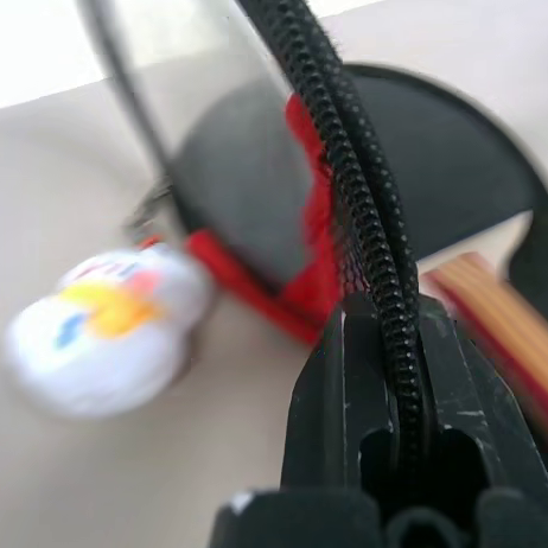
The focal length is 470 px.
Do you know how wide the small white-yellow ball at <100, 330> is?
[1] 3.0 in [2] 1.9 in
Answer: [1] 3.0 in
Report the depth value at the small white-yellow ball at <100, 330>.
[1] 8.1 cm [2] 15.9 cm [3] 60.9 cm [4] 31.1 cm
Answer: [2] 15.9 cm
